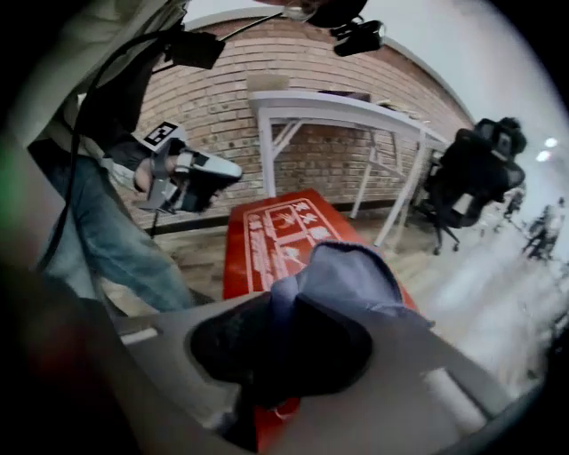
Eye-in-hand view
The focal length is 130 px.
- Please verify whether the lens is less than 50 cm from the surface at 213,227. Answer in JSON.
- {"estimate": false}
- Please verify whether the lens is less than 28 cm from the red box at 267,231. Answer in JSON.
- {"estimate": true}
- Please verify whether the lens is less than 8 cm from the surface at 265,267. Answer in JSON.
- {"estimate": false}
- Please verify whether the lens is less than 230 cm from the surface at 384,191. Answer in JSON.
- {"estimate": true}
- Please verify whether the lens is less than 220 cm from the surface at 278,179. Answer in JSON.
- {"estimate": true}
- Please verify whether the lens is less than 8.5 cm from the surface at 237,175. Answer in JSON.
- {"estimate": false}
